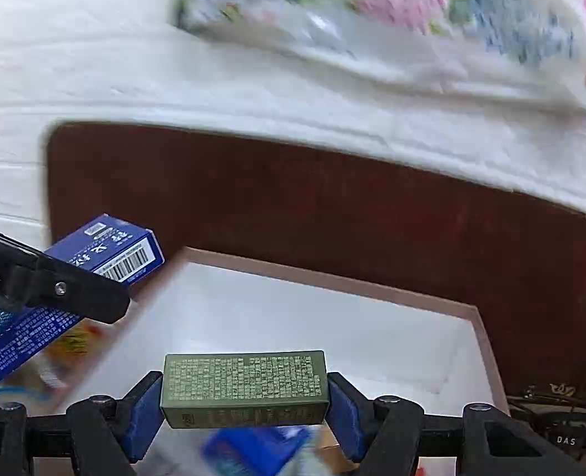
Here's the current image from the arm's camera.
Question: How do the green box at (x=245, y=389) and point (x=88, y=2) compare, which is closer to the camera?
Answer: green box at (x=245, y=389)

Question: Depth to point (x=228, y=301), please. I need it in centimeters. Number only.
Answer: 36.2

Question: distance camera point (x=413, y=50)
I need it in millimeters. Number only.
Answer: 278

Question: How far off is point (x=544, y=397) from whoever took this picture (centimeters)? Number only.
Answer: 36.1

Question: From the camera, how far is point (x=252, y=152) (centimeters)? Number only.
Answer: 33.3

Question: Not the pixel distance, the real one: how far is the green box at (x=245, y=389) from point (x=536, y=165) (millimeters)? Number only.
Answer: 332

